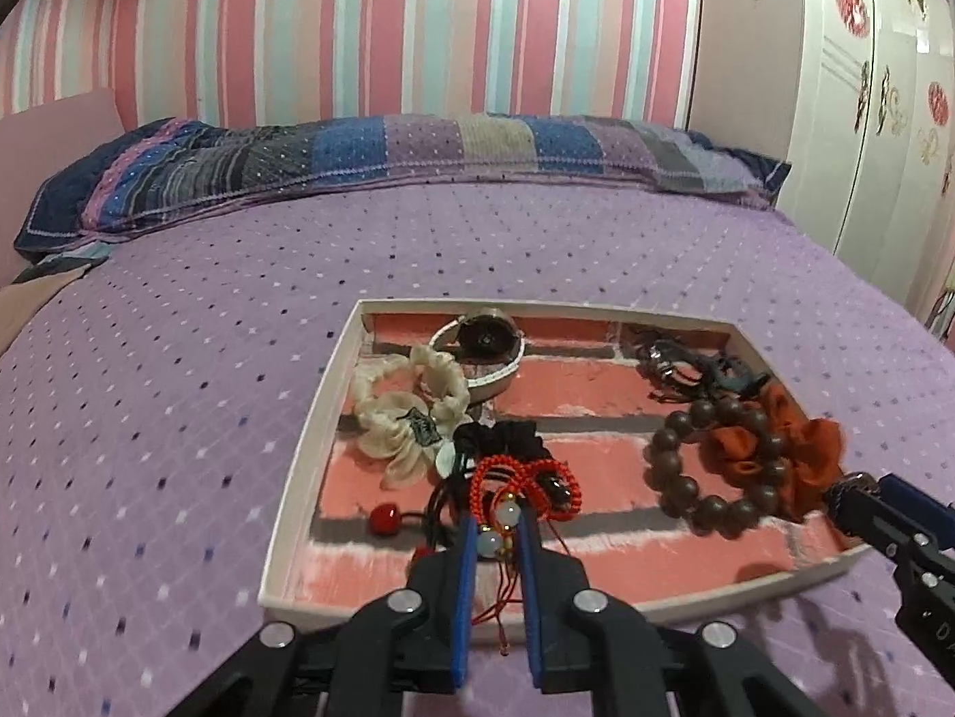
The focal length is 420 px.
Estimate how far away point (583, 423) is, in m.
0.269
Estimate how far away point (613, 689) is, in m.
0.051
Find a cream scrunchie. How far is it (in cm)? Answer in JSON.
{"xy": [408, 429], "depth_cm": 22.5}
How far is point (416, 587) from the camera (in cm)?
8.3
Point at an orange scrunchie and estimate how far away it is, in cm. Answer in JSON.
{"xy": [813, 445], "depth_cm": 20.5}
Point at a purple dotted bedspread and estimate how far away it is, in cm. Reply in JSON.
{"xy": [185, 337], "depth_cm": 33.2}
